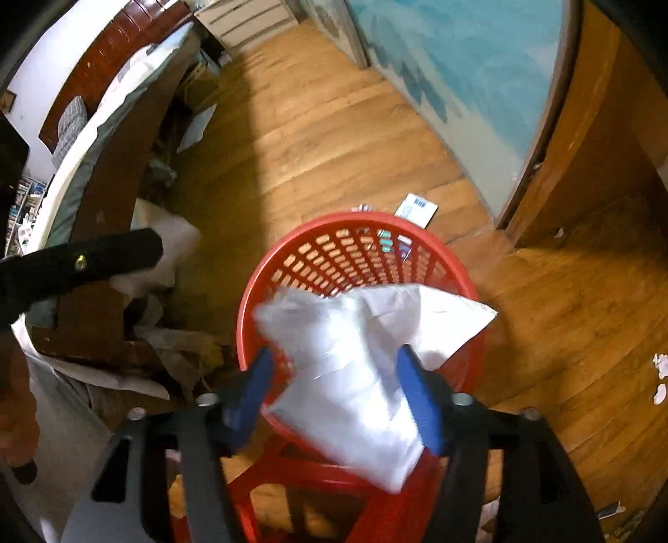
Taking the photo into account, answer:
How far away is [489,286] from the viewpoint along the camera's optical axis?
1.568 ft

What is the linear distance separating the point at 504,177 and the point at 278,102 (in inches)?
33.81

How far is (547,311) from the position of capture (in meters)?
0.419

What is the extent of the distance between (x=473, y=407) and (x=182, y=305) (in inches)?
33.76

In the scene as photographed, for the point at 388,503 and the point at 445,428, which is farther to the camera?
the point at 388,503

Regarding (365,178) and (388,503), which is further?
(365,178)

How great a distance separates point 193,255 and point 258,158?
0.382 meters

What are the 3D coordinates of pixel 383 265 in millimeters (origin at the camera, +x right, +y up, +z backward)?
(78, 35, -410)

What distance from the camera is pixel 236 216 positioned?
0.722 meters

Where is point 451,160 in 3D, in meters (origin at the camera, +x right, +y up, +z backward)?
(0.290, 0.316, -0.544)

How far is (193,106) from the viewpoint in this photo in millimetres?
1051

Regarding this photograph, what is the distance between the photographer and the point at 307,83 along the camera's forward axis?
776 mm

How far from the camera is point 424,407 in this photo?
8.2 cm

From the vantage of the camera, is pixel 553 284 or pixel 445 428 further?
pixel 553 284

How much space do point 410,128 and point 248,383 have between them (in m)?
0.734

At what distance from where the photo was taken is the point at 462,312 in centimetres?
16.6

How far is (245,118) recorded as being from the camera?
84.4cm
